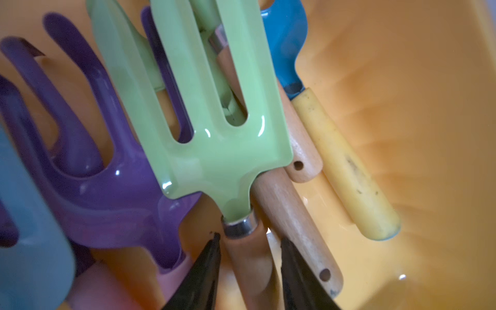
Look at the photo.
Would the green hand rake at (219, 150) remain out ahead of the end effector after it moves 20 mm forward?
No
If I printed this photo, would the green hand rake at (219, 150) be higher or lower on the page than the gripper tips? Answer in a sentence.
In the photo, the green hand rake at (219, 150) appears higher than the gripper tips.
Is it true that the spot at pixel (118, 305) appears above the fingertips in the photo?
No.
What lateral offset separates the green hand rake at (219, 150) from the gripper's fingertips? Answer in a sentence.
Centering the tool tip on the green hand rake at (219, 150) calls for a sideways translation of 13 mm left.
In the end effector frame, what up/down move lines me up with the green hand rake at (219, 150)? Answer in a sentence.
Measured in the wrist cam image, the green hand rake at (219, 150)'s vertical distance from the end effector's aim line is 52 mm up.
